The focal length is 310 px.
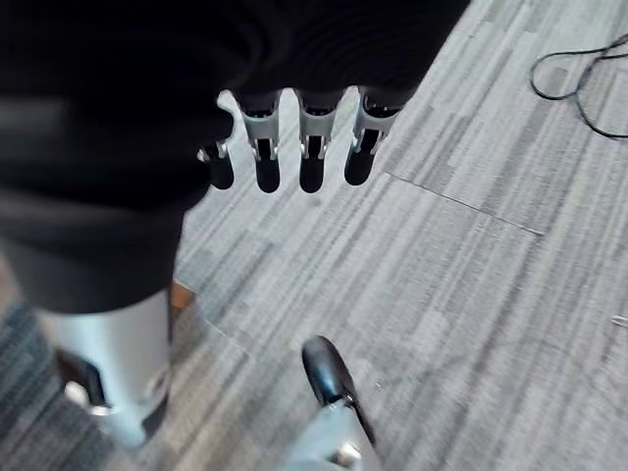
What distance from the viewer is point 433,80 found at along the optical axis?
2.516ft

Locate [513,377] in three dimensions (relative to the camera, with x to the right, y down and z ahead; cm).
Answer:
(35.0, 21.1, 52.3)

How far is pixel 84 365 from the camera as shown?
105 mm

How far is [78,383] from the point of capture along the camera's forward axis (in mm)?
110

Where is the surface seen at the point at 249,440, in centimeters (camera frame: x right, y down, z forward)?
(-10.1, 32.9, 54.3)

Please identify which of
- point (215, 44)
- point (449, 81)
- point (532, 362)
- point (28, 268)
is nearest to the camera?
point (215, 44)

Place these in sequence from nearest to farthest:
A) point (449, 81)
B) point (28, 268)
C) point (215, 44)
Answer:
1. point (215, 44)
2. point (28, 268)
3. point (449, 81)

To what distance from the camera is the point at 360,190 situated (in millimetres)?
693

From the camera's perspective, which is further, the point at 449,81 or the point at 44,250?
the point at 449,81

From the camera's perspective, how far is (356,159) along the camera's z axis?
0.568 feet

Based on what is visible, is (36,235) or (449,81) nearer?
(36,235)

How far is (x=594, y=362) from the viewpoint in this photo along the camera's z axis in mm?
514

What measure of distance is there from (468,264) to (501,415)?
0.263m

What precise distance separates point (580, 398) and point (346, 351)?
38.2 cm

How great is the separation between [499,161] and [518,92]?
8.17 inches

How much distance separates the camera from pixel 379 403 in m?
0.538

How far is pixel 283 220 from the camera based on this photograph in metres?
0.693

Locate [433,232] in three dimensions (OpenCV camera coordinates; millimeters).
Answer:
(261, -44, 637)

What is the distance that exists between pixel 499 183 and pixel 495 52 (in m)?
0.389

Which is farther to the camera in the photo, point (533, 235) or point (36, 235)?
point (533, 235)

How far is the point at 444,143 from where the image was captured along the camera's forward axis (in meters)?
0.704

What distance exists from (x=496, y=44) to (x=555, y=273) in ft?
2.017

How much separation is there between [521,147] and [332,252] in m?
0.481
